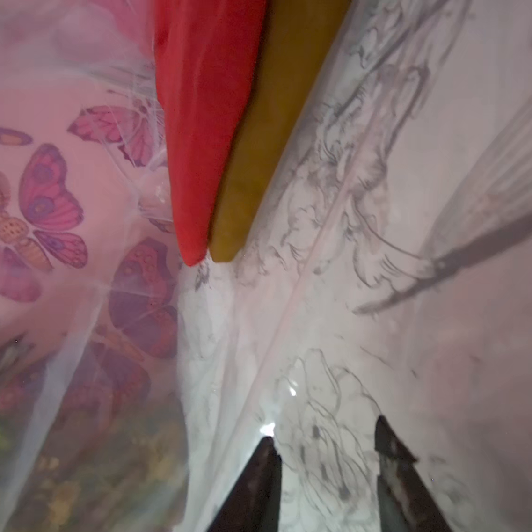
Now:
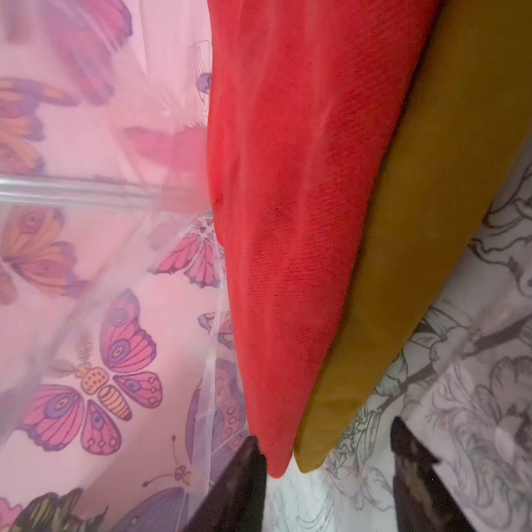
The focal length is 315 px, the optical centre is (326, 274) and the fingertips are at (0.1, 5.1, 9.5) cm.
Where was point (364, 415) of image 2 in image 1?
[266, 209]
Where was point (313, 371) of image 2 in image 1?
[226, 145]
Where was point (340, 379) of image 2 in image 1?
[248, 157]
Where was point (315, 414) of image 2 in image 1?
[225, 198]
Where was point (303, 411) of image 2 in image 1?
[215, 194]
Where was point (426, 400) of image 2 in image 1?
[305, 174]
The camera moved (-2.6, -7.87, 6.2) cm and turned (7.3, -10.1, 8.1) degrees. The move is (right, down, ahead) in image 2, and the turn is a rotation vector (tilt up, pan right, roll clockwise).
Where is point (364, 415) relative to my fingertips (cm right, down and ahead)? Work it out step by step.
Match in image 1: (266, 209)
Lens distortion: small, but non-square pixels can throw off triangulation
Depth ≈ 17.0 cm
Right of the camera ≈ 2.0 cm
Down from the camera ≈ 7.1 cm
Offset = (right, down, depth) - fingertips = (2.0, 7.1, 17.0) - (0.1, 5.1, 9.5) = (1.9, 2.0, 7.5) cm
Between the fingers? no
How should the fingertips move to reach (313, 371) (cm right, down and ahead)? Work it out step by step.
Match in image 1: (226, 145)
Lens distortion: small, but non-square pixels can throw off triangulation
Depth ≈ 13.1 cm
Right of the camera ≈ -0.5 cm
Down from the camera ≈ 3.7 cm
Offset = (right, down, depth) - fingertips = (-0.5, 3.7, 13.1) - (0.1, 5.1, 9.5) = (-0.6, -1.4, 3.6) cm
Between the fingers? no
